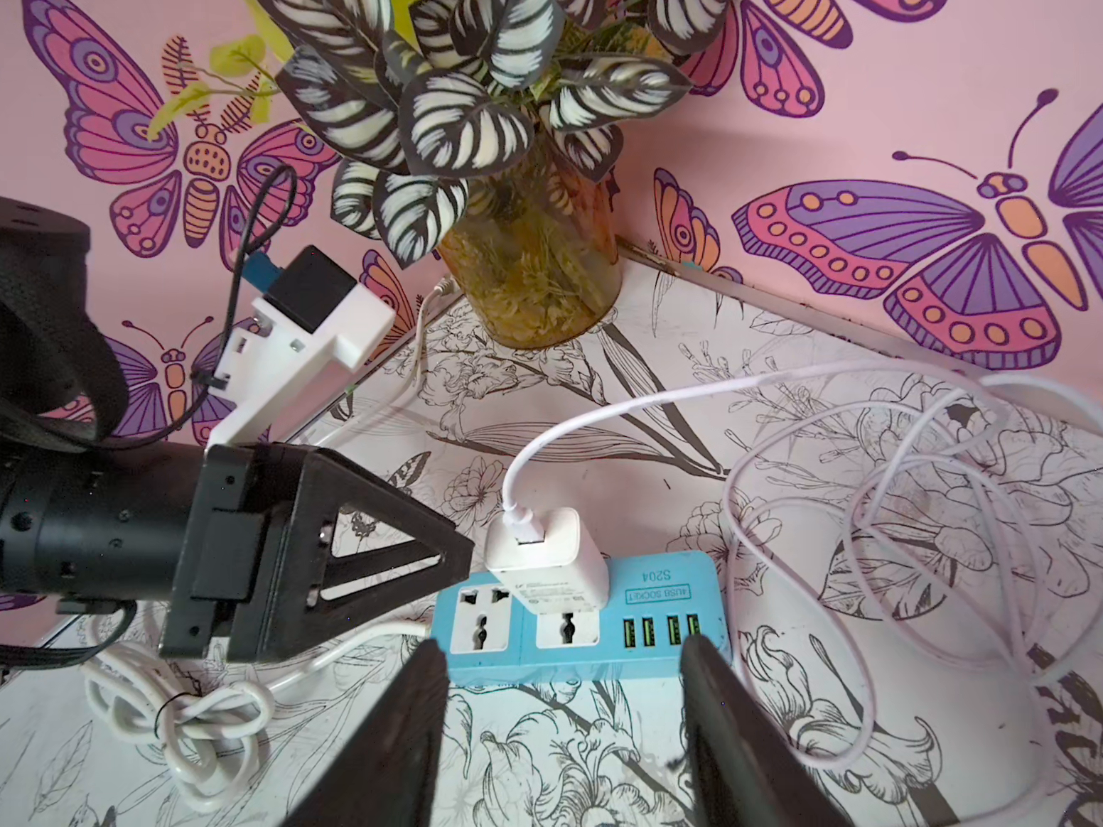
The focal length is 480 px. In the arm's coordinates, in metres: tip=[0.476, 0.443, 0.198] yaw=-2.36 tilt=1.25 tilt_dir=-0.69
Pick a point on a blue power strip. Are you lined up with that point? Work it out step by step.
Blue power strip: at (504, 644)
Where the gripper would land, going straight down: (678, 797)
Error right in the picture: about -0.077 m
Error up in the picture: about 0.058 m
Picture right, in the arm's axes = (cos(yaw), sin(yaw)) = (cos(-2.36), sin(-2.36)) = (-0.710, -0.704)
Picture up, in the arm's axes = (-sin(yaw), cos(yaw)) = (0.704, -0.710)
Move = error right * picture right + error up * picture up = -0.077 * (-0.710, -0.704) + 0.058 * (0.704, -0.710) = (0.096, 0.013) m
Target = tip + move = (0.476, 0.443) + (0.096, 0.013) = (0.572, 0.456) m
Length of the move = sqrt(0.096^2 + 0.013^2) = 0.097 m
Lined up (within 0.02 m)? 0.097 >= 0.02, so no
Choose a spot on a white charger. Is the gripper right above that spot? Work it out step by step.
White charger: at (551, 570)
Where the gripper would land, going straight down: (678, 797)
Error right in the picture: about -0.033 m
Error up in the picture: about 0.066 m
Picture right, in the arm's axes = (cos(yaw), sin(yaw)) = (cos(-2.36), sin(-2.36)) = (-0.710, -0.704)
Picture up, in the arm's axes = (-sin(yaw), cos(yaw)) = (0.704, -0.710)
Move = error right * picture right + error up * picture up = -0.033 * (-0.710, -0.704) + 0.066 * (0.704, -0.710) = (0.070, -0.024) m
Target = tip + move = (0.476, 0.443) + (0.070, -0.024) = (0.546, 0.419) m
Length of the move = sqrt(0.070^2 + (-0.024)^2) = 0.074 m
Lined up (within 0.02 m)? 0.074 >= 0.02, so no
